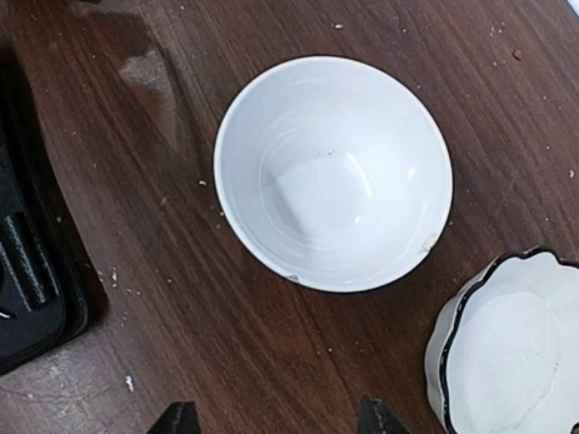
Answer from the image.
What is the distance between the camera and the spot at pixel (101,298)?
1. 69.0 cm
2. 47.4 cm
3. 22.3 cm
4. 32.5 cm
3
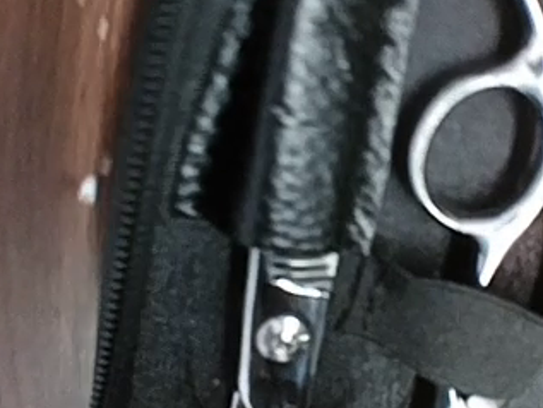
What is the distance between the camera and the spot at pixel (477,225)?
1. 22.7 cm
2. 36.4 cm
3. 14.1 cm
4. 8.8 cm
4
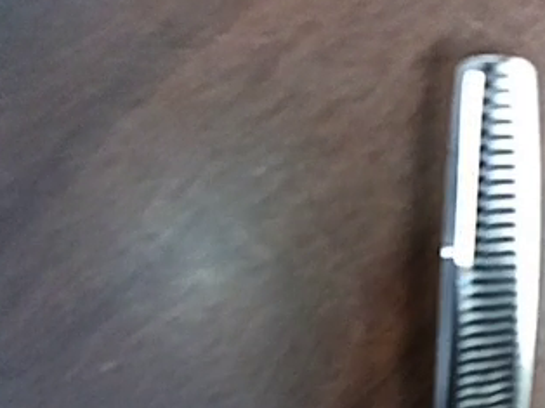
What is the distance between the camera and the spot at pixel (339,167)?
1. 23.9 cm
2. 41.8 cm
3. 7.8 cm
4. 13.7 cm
3
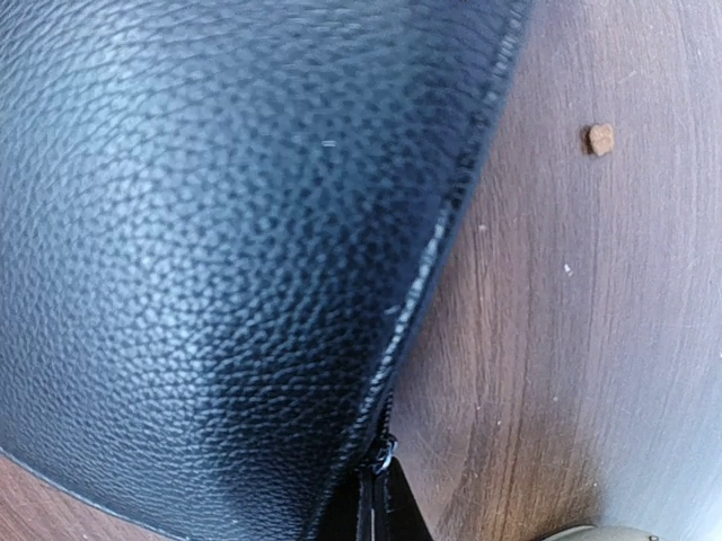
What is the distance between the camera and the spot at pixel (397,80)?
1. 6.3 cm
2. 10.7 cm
1
